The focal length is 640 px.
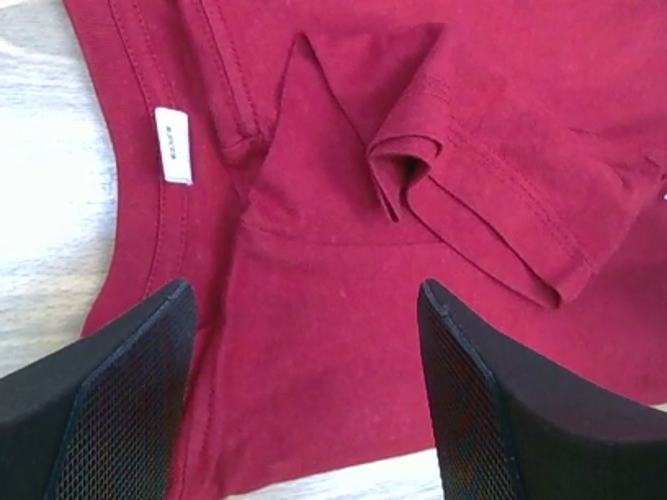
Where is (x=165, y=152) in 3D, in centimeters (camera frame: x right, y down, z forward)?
(-6.0, -3.5, 22.8)

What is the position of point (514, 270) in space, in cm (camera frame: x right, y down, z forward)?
(8.0, 0.9, 28.5)

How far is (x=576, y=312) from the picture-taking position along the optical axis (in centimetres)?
30.0

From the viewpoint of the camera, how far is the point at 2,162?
0.734ft

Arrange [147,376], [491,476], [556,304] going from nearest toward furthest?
1. [491,476]
2. [147,376]
3. [556,304]

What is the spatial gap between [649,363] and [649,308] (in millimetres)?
27

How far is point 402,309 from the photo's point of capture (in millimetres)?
269

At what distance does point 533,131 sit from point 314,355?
5.12 inches

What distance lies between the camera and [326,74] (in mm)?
252

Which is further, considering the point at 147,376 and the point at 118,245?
the point at 118,245

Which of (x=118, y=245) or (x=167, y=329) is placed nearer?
(x=167, y=329)

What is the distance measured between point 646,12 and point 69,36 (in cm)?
27.3

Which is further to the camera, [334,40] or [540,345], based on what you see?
[540,345]

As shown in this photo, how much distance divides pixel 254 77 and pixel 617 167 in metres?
0.174

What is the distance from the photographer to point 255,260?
24.1 centimetres

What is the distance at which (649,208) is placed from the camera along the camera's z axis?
309 mm

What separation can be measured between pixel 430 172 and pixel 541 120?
54 mm

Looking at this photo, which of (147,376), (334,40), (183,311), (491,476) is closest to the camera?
(491,476)

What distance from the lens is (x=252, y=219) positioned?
0.777 feet

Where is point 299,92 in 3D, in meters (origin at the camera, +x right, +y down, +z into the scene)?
(-0.013, -0.062, 0.249)

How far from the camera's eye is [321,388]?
25.6 centimetres

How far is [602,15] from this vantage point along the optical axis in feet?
1.005

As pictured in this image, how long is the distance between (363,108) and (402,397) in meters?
0.120
